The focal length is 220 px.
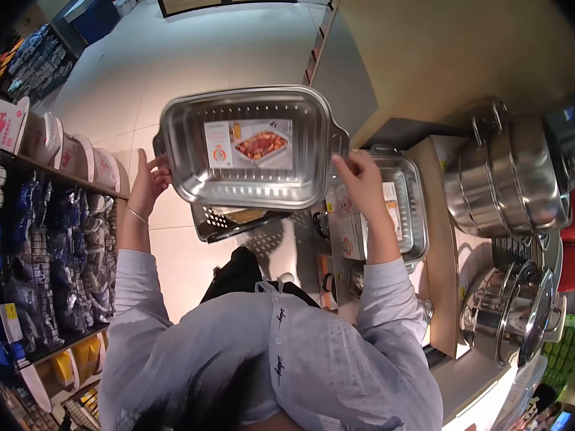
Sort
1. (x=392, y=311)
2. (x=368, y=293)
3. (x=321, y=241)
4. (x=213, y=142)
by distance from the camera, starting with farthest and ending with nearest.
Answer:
(x=321, y=241), (x=213, y=142), (x=368, y=293), (x=392, y=311)

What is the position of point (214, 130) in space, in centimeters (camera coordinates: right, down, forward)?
(-14.7, -17.0, 40.7)

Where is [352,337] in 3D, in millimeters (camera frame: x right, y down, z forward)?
(93, 178, 279)

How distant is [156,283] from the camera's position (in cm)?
35.6

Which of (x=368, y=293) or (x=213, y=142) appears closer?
(x=368, y=293)

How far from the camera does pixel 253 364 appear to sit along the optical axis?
0.642 feet

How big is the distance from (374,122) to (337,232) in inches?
22.19

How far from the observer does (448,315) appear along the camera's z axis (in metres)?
0.509

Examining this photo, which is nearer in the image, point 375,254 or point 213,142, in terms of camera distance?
point 375,254

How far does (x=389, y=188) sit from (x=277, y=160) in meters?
0.393

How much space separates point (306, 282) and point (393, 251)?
110.5 centimetres

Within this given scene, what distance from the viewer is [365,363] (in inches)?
8.94

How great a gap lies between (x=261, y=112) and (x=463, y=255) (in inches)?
24.88

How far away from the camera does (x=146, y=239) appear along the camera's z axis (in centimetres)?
34.6

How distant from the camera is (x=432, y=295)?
595 mm

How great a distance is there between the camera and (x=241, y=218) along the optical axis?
1.197 m

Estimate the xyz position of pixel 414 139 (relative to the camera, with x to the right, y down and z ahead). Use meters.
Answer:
(0.371, -0.225, 0.550)

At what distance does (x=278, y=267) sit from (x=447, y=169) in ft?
3.644

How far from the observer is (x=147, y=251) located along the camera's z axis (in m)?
0.349

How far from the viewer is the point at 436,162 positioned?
51.3 cm

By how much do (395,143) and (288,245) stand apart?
3.163 feet

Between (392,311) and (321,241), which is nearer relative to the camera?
(392,311)

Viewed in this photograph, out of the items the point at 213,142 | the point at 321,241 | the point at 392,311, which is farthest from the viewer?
the point at 321,241
